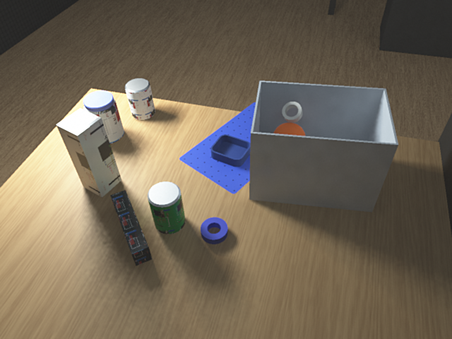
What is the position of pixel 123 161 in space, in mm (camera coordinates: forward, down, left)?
(1089, -23, 289)

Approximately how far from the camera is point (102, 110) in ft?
3.467

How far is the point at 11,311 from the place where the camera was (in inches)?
31.14

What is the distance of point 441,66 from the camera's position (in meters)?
2.632

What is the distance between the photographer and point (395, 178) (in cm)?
101.6

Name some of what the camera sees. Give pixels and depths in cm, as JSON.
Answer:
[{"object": "tray", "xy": [230, 150], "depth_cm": 110.2}]

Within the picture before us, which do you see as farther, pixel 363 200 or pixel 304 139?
pixel 363 200

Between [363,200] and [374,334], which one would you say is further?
[363,200]

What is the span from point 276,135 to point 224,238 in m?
0.267

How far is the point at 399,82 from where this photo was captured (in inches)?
98.90

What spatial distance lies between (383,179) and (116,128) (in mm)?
728

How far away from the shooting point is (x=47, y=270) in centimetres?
85.6

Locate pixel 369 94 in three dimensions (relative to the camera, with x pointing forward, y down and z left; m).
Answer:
(0.934, -0.180, -0.345)

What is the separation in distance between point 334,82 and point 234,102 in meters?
0.689

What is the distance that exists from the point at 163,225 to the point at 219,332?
10.44 inches

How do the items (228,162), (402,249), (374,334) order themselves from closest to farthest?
(374,334) → (402,249) → (228,162)

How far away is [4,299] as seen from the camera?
0.811 m

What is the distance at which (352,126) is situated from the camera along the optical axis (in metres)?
1.007
